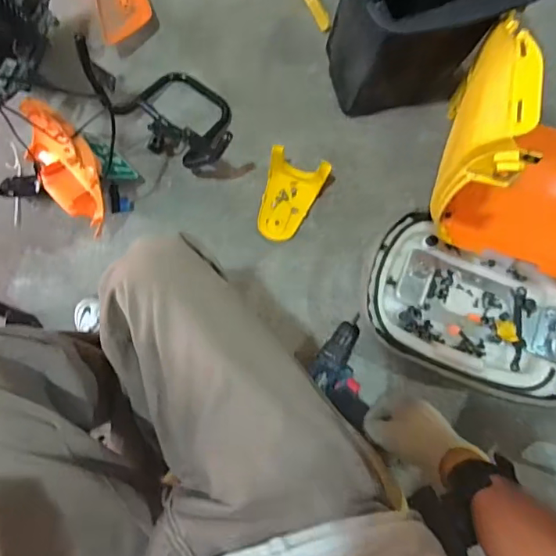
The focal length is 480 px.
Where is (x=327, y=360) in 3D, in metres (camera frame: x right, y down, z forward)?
(0.077, 0.134, 0.859)

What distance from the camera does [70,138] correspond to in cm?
73.9

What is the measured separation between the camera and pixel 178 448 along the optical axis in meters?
0.49

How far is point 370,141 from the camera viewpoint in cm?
99.2

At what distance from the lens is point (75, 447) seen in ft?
1.50

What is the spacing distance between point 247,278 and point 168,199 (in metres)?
0.22

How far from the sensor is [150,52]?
97.1 centimetres

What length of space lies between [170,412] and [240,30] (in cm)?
85.2

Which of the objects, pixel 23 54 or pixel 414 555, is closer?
pixel 414 555

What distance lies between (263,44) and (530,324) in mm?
741

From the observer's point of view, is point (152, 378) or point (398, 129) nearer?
point (152, 378)

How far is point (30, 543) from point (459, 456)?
1.368 feet

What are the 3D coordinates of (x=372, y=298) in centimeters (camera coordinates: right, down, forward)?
(15.2, 2.8, 84.4)

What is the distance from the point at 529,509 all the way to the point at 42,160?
90.0 centimetres

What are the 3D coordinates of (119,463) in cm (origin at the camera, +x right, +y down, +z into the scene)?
(-16.3, 18.4, 49.3)

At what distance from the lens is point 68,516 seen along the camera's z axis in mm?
421

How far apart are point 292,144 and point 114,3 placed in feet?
1.68

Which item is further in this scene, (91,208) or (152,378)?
(91,208)

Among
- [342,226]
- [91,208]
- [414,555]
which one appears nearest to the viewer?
[414,555]

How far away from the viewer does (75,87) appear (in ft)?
2.98

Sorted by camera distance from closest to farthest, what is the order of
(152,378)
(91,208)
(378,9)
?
1. (152,378)
2. (378,9)
3. (91,208)

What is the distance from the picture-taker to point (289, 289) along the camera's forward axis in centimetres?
91.3

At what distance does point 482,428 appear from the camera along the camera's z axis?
0.91 metres
